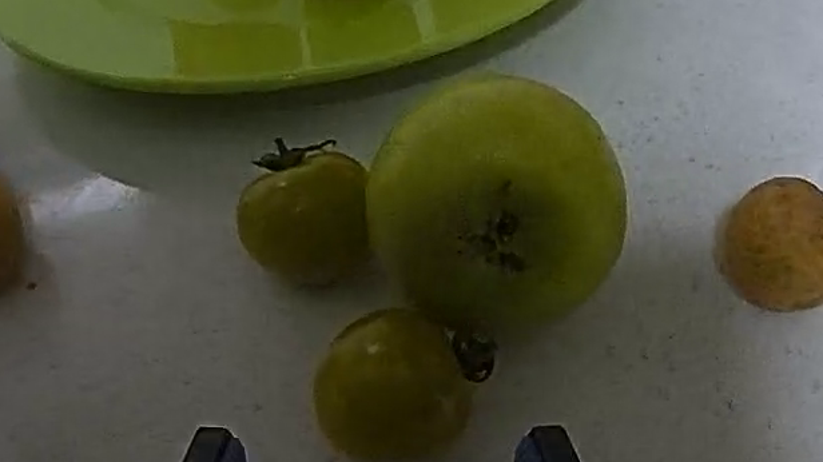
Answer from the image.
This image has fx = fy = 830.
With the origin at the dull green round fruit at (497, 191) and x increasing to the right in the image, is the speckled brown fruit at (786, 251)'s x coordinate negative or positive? Positive
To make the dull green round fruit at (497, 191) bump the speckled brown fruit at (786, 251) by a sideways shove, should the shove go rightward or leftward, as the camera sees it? Rightward
